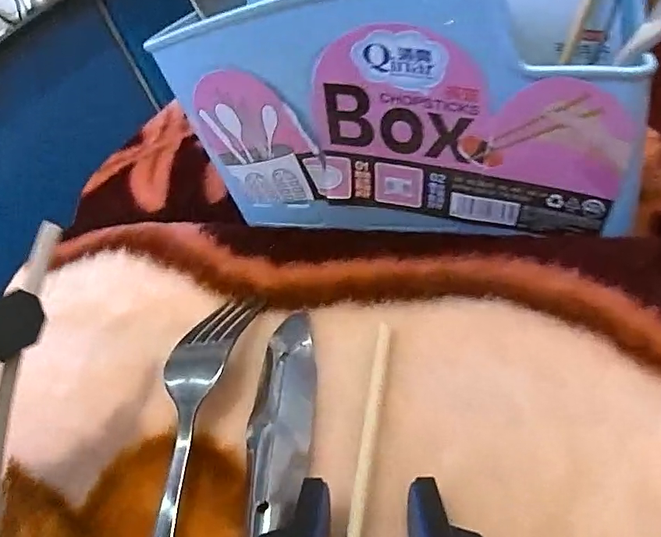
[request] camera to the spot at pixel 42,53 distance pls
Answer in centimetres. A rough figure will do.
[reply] 55
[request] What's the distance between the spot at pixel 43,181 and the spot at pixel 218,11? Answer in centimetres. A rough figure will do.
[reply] 59
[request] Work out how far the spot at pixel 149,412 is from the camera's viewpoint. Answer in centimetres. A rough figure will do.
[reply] 17
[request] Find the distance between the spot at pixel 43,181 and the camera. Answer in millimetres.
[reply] 629
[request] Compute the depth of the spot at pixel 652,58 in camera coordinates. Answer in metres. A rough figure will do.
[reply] 0.12
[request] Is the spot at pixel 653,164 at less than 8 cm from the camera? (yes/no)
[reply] no
